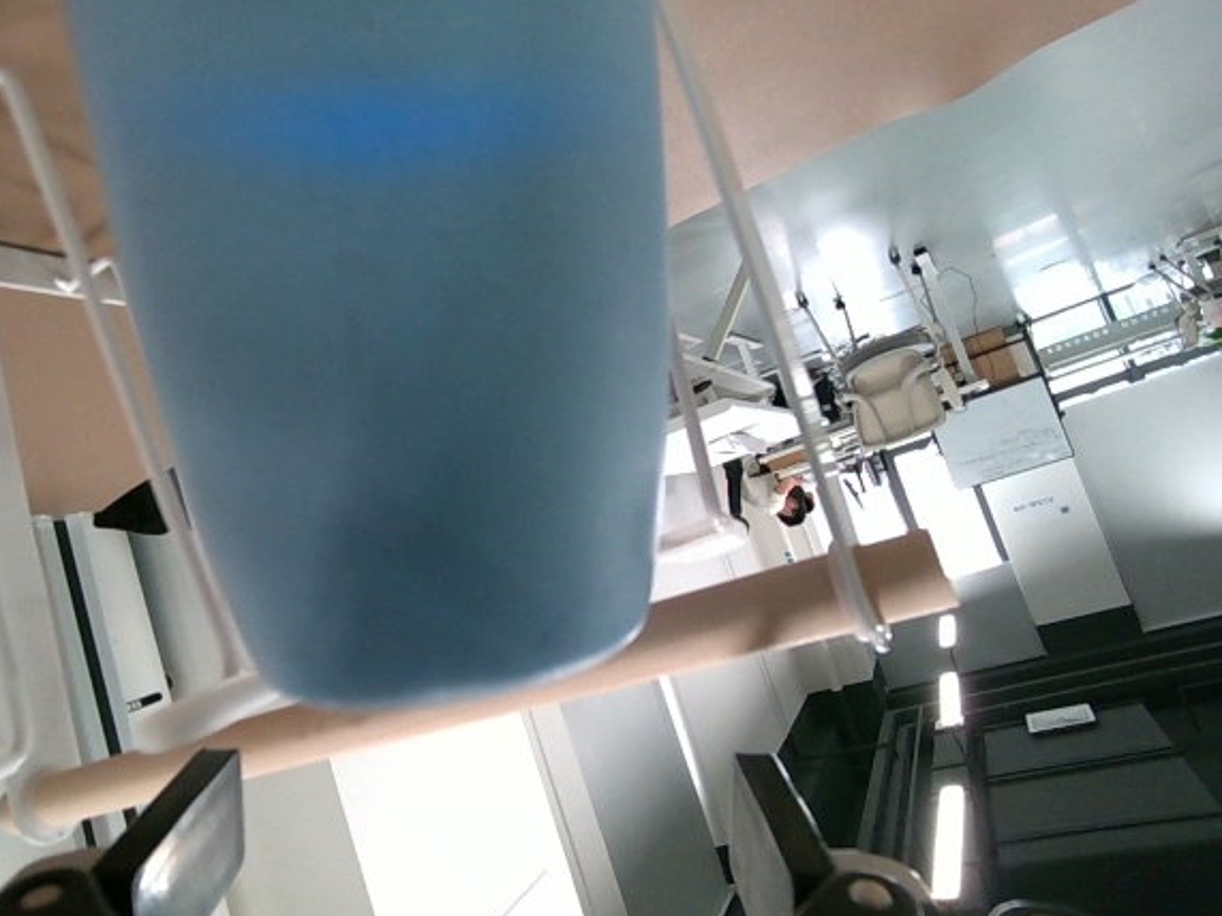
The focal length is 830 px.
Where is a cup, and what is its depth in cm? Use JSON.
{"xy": [388, 317], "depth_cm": 9.1}
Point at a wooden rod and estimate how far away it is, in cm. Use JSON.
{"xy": [775, 613], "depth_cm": 14.0}
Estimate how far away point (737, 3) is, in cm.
26.8
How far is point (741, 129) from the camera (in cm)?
36.1
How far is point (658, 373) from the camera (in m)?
0.113
